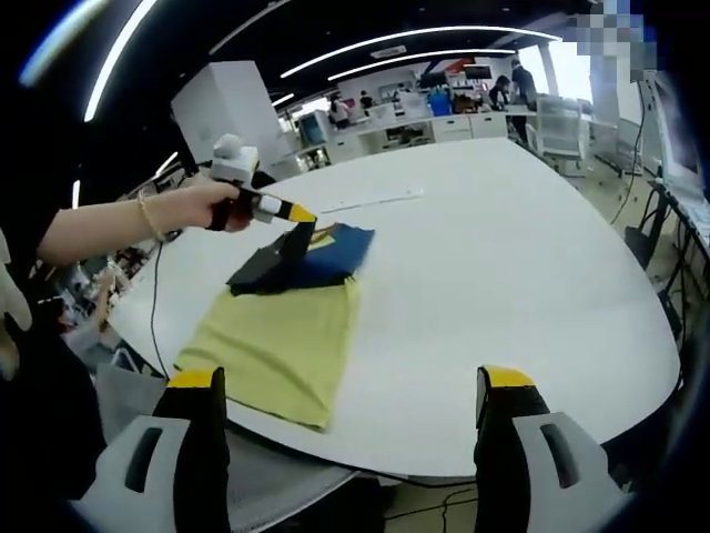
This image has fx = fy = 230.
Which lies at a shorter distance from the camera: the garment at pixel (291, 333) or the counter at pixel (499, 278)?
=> the counter
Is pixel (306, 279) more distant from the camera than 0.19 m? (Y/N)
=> Y
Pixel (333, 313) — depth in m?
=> approximately 0.343 m
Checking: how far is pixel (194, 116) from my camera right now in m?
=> approximately 2.237 m
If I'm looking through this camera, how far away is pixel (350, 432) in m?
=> approximately 0.201 m
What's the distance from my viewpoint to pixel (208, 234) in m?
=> approximately 1.017 m
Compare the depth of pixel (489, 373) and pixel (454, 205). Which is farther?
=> pixel (454, 205)
